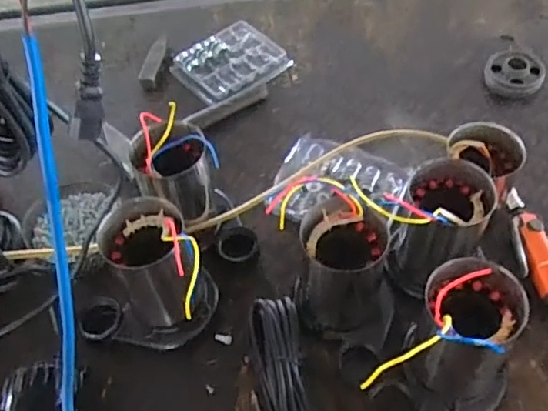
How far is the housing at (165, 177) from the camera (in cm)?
71.0
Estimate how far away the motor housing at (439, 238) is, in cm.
68.4
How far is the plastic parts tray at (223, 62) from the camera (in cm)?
100.5
